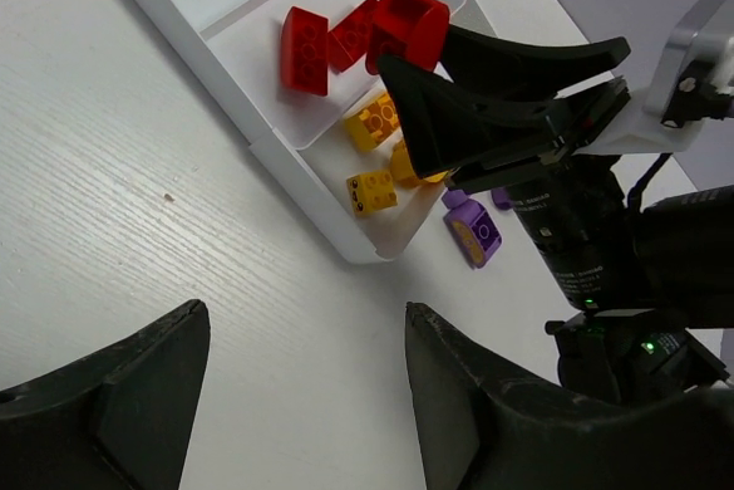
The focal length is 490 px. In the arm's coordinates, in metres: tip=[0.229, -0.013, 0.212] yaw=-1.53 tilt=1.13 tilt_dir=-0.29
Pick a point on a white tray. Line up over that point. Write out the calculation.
White tray: pixel (220, 4)
Spot straight below the gripper: (138, 320)
Offset right in the image ≈ 0.042 m
Offset up in the image ≈ 0.233 m
Image right, in the arm's axes = (cos(yaw), sin(yaw)) = (cos(-1.53), sin(-1.53)) = (0.041, -0.999)
Image up, in the arm's axes = (-sin(yaw), cos(yaw)) = (0.999, 0.041)
Move = offset right × image right + offset up × image up = 0.042 × (0.041, -0.999) + 0.233 × (0.999, 0.041) = (0.234, -0.032) m
New position = tip + move = (0.229, -0.013) + (0.234, -0.032) = (0.463, -0.045) m
Length of the move = √(0.234² + (-0.032)²) = 0.236 m
Lined up already (within 0.02 m)? 0.236 ≥ 0.02, so no
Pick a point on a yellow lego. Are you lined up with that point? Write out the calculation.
Yellow lego: pixel (373, 192)
Spot straight below the gripper: (138, 320)
Offset right in the image ≈ 0.170 m
Offset up in the image ≈ 0.104 m
Image right, in the arm's axes = (cos(yaw), sin(yaw)) = (cos(-1.53), sin(-1.53)) = (0.041, -0.999)
Image up, in the arm's axes = (-sin(yaw), cos(yaw)) = (0.999, 0.041)
Move = offset right × image right + offset up × image up = 0.170 × (0.041, -0.999) + 0.104 × (0.999, 0.041) = (0.111, -0.166) m
New position = tip + move = (0.229, -0.013) + (0.111, -0.166) = (0.340, -0.179) m
Length of the move = √(0.111² + (-0.166)²) = 0.200 m
Lined up (within 0.02 m)? 0.200 ≥ 0.02, so no
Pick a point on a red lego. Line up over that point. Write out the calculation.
Red lego: pixel (303, 57)
Spot straight below the gripper: (138, 320)
Offset right in the image ≈ 0.100 m
Offset up in the image ≈ 0.197 m
Image right, in the arm's axes = (cos(yaw), sin(yaw)) = (cos(-1.53), sin(-1.53)) = (0.041, -0.999)
Image up, in the arm's axes = (-sin(yaw), cos(yaw)) = (0.999, 0.041)
Move = offset right × image right + offset up × image up = 0.100 × (0.041, -0.999) + 0.197 × (0.999, 0.041) = (0.201, -0.092) m
New position = tip + move = (0.229, -0.013) + (0.201, -0.092) = (0.430, -0.105) m
Length of the move = √(0.201² + (-0.092)²) = 0.221 m
Lined up already (within 0.02 m)? 0.221 ≥ 0.02, so no
